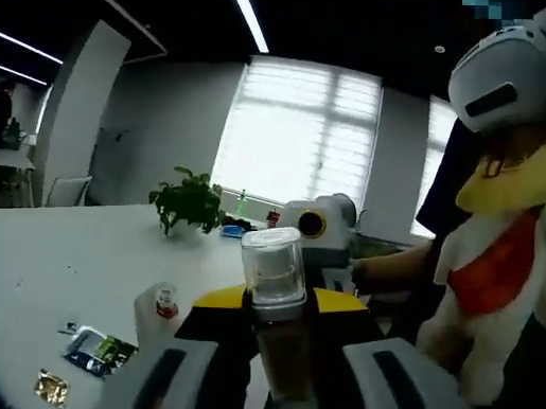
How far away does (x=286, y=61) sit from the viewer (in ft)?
8.035

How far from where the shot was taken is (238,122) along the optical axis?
8.465 feet

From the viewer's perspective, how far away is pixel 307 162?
2.460 metres

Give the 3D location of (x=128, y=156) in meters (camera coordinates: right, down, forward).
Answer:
(-2.143, -0.668, 2.758)

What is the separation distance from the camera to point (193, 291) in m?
0.617

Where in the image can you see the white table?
(33, 263)

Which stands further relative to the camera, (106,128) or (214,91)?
(106,128)

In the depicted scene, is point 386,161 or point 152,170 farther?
point 152,170

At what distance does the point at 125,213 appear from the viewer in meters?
1.129

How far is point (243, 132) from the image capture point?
2.572 meters

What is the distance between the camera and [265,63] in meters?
2.494

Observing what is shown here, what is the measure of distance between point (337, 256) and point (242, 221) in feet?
4.310

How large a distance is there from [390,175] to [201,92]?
2576 millimetres

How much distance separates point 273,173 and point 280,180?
12.1cm

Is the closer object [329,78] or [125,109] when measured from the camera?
[329,78]

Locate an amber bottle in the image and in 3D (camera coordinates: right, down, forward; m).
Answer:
(278,332), at (0.002, 0.073, 0.112)

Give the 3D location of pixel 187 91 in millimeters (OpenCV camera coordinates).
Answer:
(-1198, -1525, 2629)

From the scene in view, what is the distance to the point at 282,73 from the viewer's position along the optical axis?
246.2 cm

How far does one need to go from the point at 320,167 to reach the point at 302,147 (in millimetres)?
307
